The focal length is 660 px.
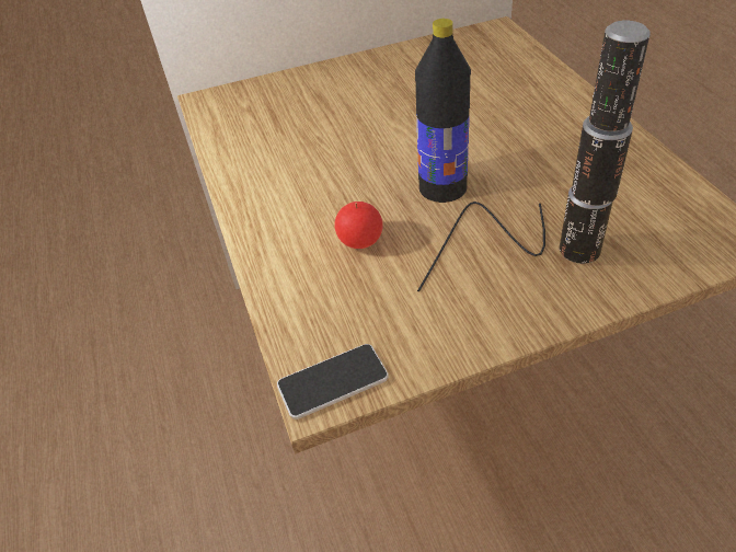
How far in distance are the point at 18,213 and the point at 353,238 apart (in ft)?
5.579

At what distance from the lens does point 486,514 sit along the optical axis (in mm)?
1431

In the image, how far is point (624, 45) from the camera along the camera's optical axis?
0.787 m

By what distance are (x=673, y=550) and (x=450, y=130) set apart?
97.7cm

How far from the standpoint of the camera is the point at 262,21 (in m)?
1.466

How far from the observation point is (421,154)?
3.729 ft

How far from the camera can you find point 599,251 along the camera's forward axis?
103.8 cm

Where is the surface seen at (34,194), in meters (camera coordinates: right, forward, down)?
(-1.163, 2.371, -0.285)

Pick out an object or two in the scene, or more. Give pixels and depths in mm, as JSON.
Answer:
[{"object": "bottle", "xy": [443, 116], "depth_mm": 1055}, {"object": "can", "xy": [618, 75], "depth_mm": 815}]

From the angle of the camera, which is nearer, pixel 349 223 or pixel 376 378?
pixel 376 378

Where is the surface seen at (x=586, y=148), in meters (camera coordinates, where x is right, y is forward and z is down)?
(0.301, 0.904, -0.176)

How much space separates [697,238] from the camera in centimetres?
106.9

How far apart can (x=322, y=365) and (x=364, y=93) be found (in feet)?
2.425

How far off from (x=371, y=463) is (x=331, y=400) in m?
0.694

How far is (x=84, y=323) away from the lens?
192.2 centimetres

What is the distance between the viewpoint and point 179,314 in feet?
6.284

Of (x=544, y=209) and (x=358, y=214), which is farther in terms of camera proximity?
(x=544, y=209)

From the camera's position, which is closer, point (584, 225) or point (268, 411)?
point (584, 225)
